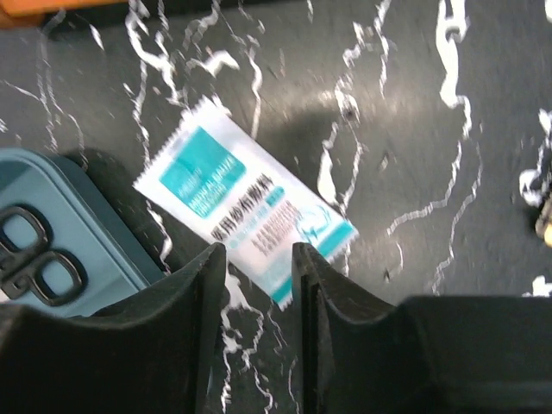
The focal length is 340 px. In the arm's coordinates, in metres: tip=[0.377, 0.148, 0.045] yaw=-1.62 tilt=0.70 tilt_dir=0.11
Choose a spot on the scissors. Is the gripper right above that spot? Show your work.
Scissors: pixel (21, 265)
Where the gripper would land: (266, 231)
Error right in the picture ≈ -0.137 m
Error up in the picture ≈ -0.023 m
Picture right, in the arm's axes = (cos(yaw), sin(yaw)) = (cos(-1.62), sin(-1.62)) = (-0.049, -0.999)
Picture up, in the arm's axes = (-sin(yaw), cos(yaw)) = (0.999, -0.049)
Move = error right × picture right + error up × picture up = -0.137 × (-0.049, -0.999) + (-0.023) × (0.999, -0.049) = (-0.016, 0.138) m
Target = tip + move = (0.377, 0.148) + (-0.016, 0.138) = (0.361, 0.286) m
Length of the move = √((-0.016)² + 0.138²) = 0.139 m
Lined up (within 0.02 m)? 0.139 ≥ 0.02, so no
